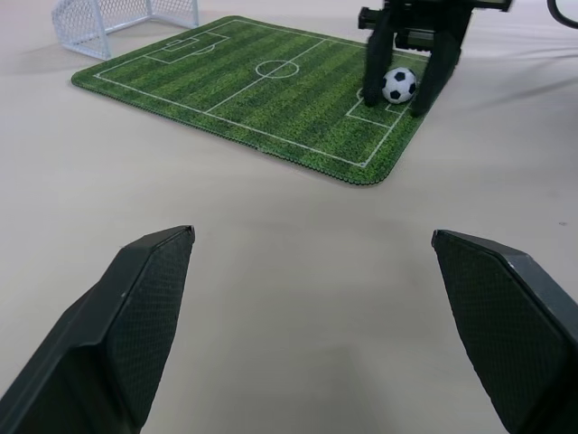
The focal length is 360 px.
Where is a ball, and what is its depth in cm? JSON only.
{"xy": [397, 86], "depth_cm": 22.7}
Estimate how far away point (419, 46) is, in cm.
23.9
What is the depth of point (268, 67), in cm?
27.5
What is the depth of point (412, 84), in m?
0.228
